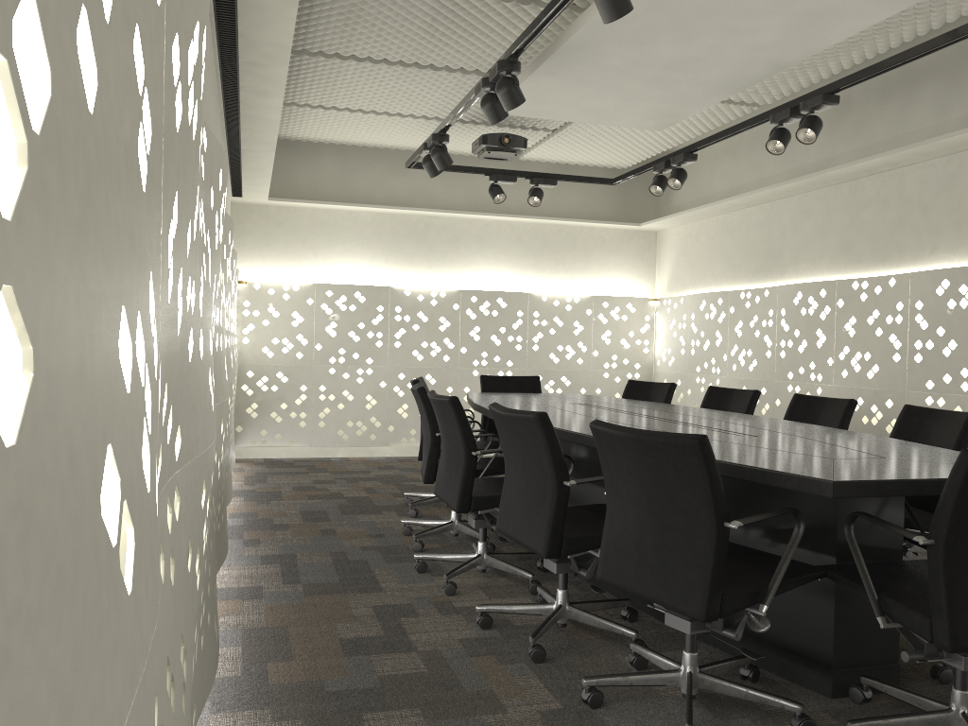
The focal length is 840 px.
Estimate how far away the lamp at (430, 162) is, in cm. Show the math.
Endpoints: (425, 151), (439, 174)
Physical span ≈ 15.3 cm
Span in the image = √((439 − 425)² + (174 − 151)²) = 27 px
Depth = focal length × physical span / span in the image = 840 × 15.3 / 27 = 476.0 cm
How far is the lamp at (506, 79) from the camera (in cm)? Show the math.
Endpoints: (498, 60), (520, 105)
Physical span ≈ 20.0 cm
Span in the image = √((520 − 498)² + (105 − 60)²) = 50 px
Depth = focal length × physical span / span in the image = 840 × 20.0 / 50 = 336.0 cm
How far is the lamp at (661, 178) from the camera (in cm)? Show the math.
Endpoints: (666, 159), (655, 196)
Physical span ≈ 23.1 cm
Span in the image = √((666 − 655)² + (196 − 159)²) = 39 px
Depth = focal length × physical span / span in the image = 840 × 23.1 / 39 = 497.5 cm
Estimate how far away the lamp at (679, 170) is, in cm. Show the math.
Endpoints: (693, 152), (672, 189)
Physical span ≈ 24.4 cm
Span in the image = √((693 − 672)² + (189 − 152)²) = 43 px
Depth = focal length × physical span / span in the image = 840 × 24.4 / 43 = 476.7 cm
